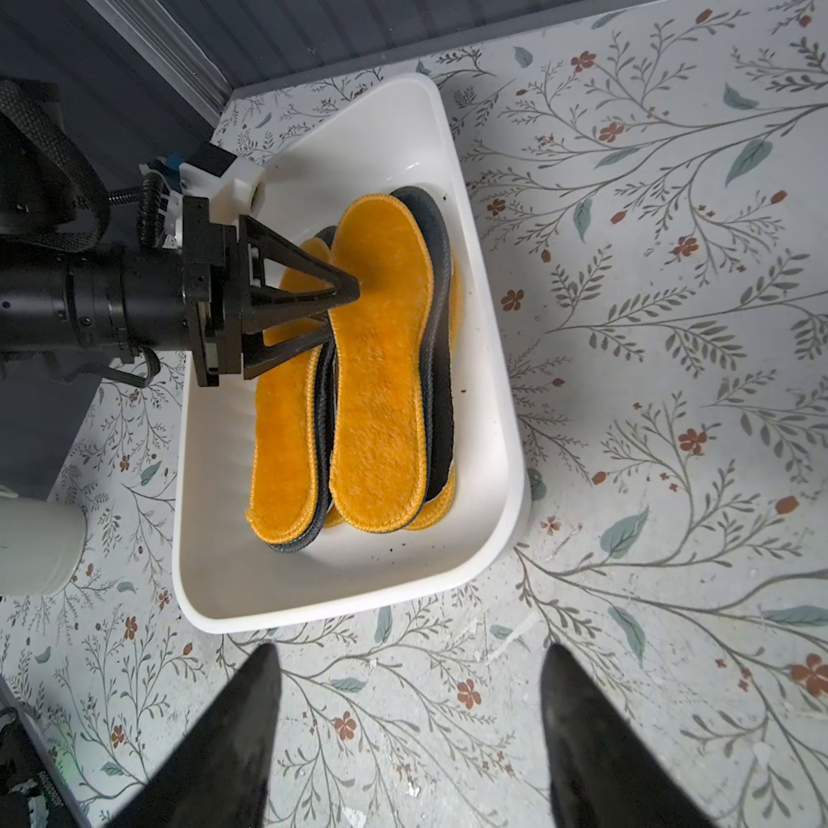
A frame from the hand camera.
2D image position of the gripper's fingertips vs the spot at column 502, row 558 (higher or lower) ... lower
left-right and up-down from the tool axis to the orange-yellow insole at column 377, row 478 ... left by 0.025 m, then down by 0.076 m
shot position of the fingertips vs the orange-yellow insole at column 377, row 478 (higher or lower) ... lower
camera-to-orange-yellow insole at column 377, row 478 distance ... 0.285 m
